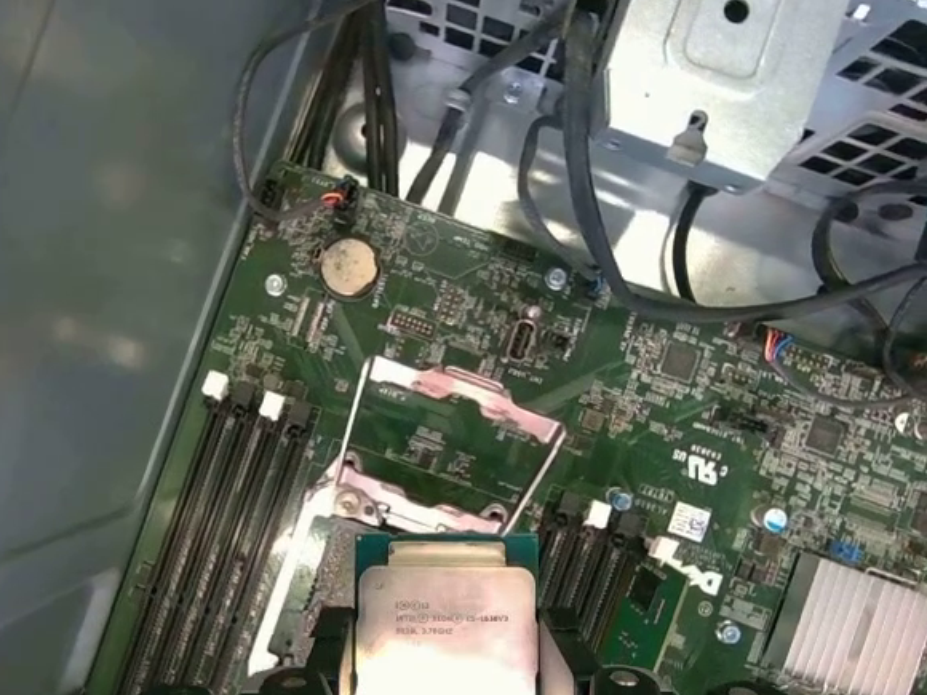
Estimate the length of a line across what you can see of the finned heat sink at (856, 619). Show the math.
Physical span ≈ 4.2 cm
Endpoints: (831, 690), (872, 576)
Apparent span = √((872 − 831)² + (690 − 576)²) = 121 px
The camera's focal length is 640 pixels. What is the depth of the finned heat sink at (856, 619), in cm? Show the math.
Depth = focal length × physical span / apparent span = 640 × 4.2 / 121 = 22.2 cm
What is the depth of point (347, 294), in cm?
22.3
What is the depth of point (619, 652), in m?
0.208
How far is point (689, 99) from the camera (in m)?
0.146
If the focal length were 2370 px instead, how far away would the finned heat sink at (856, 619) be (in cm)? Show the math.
Depth = focal length × physical span / apparent span = 2370 × 4.2 / 121 = 82.3 cm
